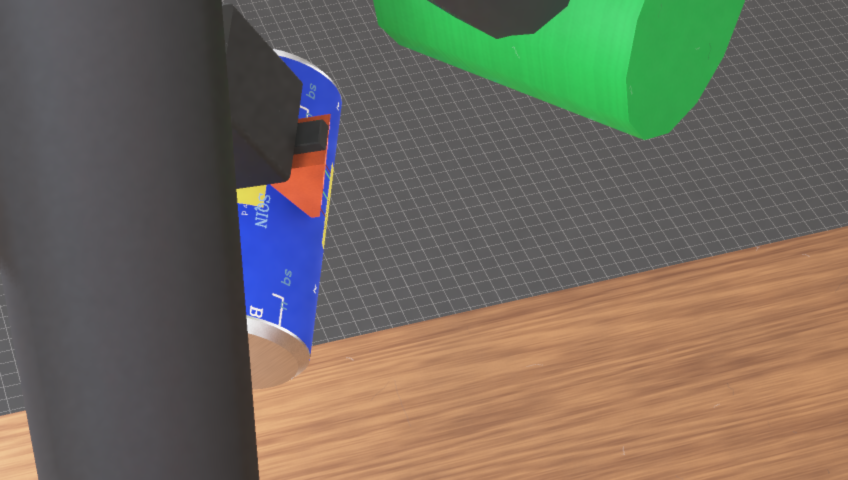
Q1. So how far away from us is the spot at pixel x=74, y=18 in this picture in meters?
A1. 0.424 m

Q2. I want to know how far the spot at pixel x=47, y=162 is from the camera. I need it in meters.
A2. 0.450 m

Q3. Let me know the depth of the spot at pixel x=256, y=274. I need it in meters.
A3. 0.765 m

Q4. Which lies at a shorter distance from the camera: the spot at pixel x=126, y=389 or the spot at pixel x=695, y=365?
A4. the spot at pixel x=126, y=389

Q5. Tell me the distance from the viewpoint to the spot at pixel x=743, y=109. I need it in meters.
A5. 2.225 m

Q6. how far away is the spot at pixel x=516, y=99 from the camera in this shot
I need it in meters.
A6. 2.236 m

Q7. What's the length of the vector from the spot at pixel x=695, y=365 to the spot at pixel x=126, y=389 in meters?
A7. 0.544 m

